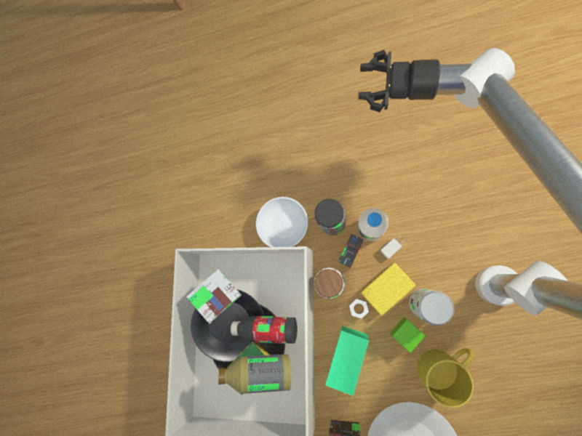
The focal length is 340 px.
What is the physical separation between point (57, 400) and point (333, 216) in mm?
868

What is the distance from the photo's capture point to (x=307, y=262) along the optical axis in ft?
2.39

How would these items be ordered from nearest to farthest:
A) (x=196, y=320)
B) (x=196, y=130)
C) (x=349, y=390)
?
(x=349, y=390) → (x=196, y=320) → (x=196, y=130)

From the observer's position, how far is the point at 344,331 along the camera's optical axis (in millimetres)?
721

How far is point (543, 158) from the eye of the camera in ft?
1.50

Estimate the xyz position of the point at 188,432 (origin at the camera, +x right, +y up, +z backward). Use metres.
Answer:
(-0.224, -0.466, -0.739)

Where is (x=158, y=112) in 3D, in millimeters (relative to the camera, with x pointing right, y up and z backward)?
(-381, 306, -982)

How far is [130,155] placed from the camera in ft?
3.20

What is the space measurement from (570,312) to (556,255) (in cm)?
31.8

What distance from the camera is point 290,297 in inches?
32.52

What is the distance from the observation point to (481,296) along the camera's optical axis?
0.75m

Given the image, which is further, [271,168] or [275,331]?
[271,168]

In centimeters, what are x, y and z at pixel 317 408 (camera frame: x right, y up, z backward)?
(6.1, -43.5, -77.7)

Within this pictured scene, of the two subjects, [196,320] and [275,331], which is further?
[196,320]

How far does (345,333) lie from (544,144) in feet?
1.60

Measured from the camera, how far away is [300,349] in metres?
0.80

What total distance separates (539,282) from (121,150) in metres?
1.03

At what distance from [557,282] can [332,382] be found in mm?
445

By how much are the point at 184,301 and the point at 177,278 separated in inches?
2.51

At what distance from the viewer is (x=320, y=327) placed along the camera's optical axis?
0.81 m

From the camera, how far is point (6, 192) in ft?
3.38

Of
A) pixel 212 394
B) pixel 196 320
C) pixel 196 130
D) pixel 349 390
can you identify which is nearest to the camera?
pixel 349 390

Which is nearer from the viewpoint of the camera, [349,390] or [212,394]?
[349,390]
